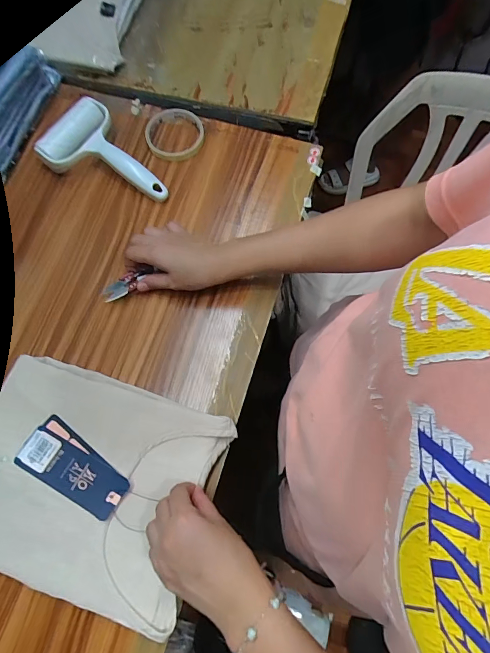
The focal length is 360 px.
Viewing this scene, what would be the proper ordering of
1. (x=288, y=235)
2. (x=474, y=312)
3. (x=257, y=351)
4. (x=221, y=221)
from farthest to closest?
(x=221, y=221) → (x=257, y=351) → (x=288, y=235) → (x=474, y=312)

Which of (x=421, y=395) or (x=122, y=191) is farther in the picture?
(x=122, y=191)

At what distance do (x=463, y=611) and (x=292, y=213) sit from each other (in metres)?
0.46

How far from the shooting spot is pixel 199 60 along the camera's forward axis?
618mm

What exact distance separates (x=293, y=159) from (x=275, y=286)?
20.4 centimetres

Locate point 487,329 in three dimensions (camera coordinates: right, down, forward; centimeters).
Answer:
(9.8, 0.1, 14.6)

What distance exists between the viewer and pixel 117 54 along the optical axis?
557 mm

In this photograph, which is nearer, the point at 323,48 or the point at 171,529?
the point at 171,529

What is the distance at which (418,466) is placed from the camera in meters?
0.16

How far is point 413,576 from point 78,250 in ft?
1.84

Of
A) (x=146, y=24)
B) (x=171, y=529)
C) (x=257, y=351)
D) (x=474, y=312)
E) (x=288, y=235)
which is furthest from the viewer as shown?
(x=146, y=24)

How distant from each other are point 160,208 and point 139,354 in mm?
214

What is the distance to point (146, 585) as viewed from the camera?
357mm

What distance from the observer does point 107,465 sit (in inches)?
15.05

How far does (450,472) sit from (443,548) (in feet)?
0.09

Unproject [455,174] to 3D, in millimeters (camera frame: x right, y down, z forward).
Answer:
(150, -109, 257)

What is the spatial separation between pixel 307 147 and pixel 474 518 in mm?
511

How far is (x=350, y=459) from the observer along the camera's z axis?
24.1cm

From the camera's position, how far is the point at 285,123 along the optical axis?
1.772ft

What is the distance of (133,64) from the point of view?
0.56 meters

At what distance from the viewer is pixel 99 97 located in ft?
1.84

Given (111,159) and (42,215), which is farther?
(42,215)

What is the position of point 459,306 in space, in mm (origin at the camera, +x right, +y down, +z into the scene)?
(93, -9, 156)
